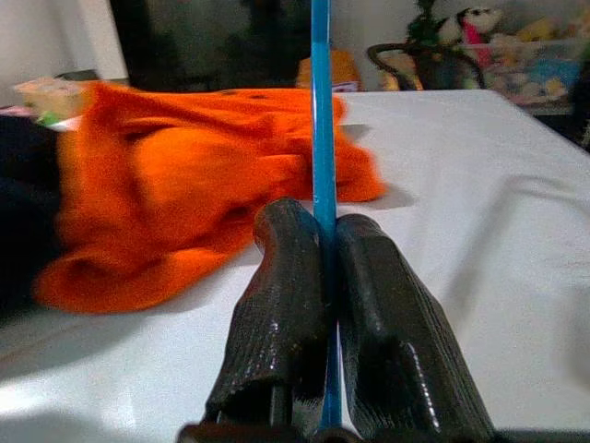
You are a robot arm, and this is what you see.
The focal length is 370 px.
1. Tell me if pixel (541, 165) is beyond 0.2m from the camera. True or false?
True
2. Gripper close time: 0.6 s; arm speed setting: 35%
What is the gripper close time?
0.6 s
3. camera to the blue bar at (321, 139) distance pls
Answer in meters. Answer in a sentence.
The range from the camera to the blue bar at (321, 139) is 0.103m.
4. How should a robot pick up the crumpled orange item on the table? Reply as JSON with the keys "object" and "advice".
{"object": "orange item", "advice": "Pinch a raised fold and lift slowly so it does not drag or snag."}
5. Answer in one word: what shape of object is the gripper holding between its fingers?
Rod
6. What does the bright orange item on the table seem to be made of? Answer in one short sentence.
It seems to be made of soft, fuzzy fabric.
